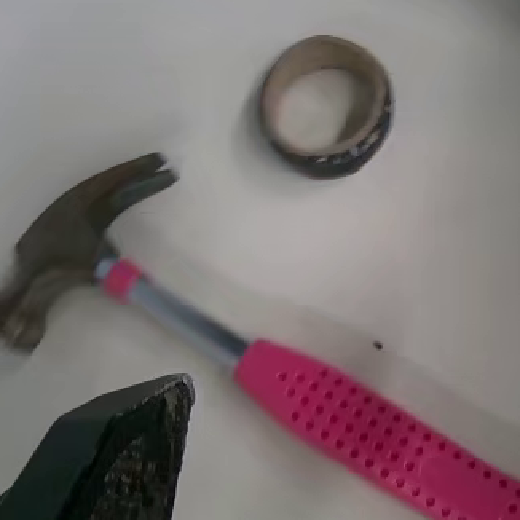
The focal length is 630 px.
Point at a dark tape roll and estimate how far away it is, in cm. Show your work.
Location: (323, 51)
Endpoints: (279, 58), (374, 153)
Apparent size = sqrt((374 - 279)^2 + (153 - 58)^2) = 134 px
Real size ≈ 4.3 cm
Distance from the camera = focal length * real size / apparent size = 630 * 4.3 / 134 = 20.2 cm
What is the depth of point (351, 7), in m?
0.201
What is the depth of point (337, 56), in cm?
19.4
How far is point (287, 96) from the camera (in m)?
0.198
